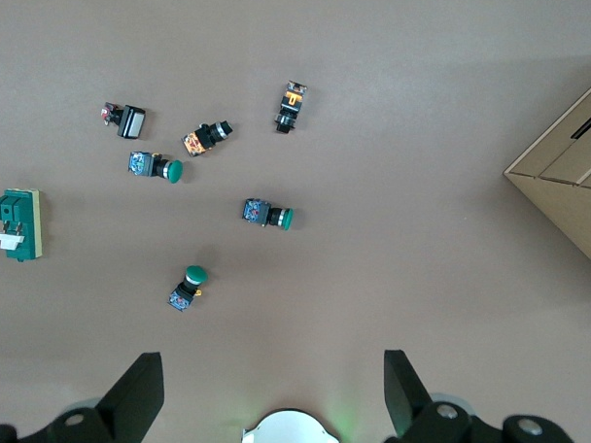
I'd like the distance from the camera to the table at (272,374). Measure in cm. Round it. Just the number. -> 71
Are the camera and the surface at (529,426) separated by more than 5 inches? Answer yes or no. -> No
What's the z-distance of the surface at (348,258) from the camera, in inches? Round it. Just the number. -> 26
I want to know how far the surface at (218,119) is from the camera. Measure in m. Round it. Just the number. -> 0.61
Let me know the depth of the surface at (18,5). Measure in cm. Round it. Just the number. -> 59
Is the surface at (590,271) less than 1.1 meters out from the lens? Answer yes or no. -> Yes
